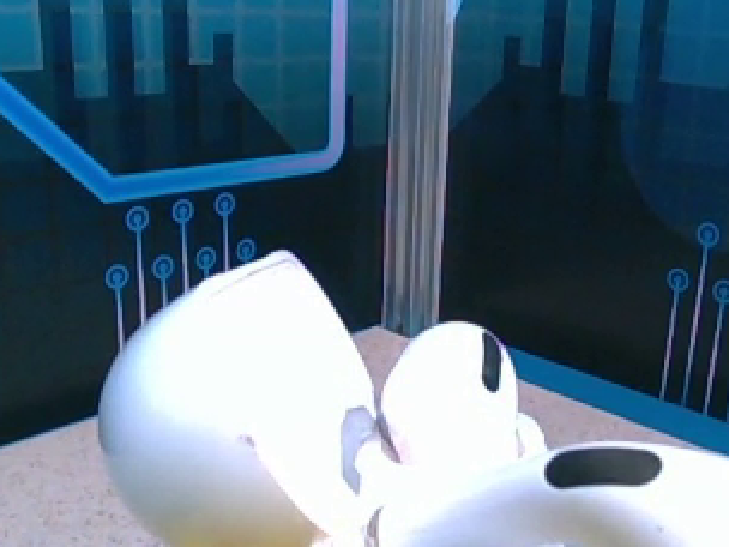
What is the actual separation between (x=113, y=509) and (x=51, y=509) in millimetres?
34

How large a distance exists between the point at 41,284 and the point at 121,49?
0.535ft

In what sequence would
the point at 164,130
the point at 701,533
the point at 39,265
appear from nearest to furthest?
1. the point at 701,533
2. the point at 39,265
3. the point at 164,130

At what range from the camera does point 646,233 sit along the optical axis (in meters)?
0.690

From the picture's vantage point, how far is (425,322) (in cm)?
85.2

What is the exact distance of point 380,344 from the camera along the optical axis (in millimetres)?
793

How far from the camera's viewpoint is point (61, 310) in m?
0.645

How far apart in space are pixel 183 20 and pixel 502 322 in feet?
1.190

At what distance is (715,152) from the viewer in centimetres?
63.8

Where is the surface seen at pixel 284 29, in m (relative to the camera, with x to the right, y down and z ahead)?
(-0.060, -0.185, 0.717)

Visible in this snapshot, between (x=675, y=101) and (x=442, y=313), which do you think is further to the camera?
(x=442, y=313)

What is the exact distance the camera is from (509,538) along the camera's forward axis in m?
0.068

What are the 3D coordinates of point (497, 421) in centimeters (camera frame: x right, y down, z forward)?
(1.3, 1.4, 8.8)

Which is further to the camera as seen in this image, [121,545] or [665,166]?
[665,166]

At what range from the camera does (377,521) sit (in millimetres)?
75

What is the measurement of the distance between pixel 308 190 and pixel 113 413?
2.304ft

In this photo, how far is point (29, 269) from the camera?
2.045ft

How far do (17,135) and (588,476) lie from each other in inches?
23.17

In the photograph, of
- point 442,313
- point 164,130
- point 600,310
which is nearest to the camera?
point 164,130

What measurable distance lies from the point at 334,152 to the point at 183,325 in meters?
0.715

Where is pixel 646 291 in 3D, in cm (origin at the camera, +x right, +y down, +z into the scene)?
(21.6, 1.4, 70.0)

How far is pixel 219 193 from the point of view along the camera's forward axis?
712 mm

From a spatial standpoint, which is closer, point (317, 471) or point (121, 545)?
point (317, 471)
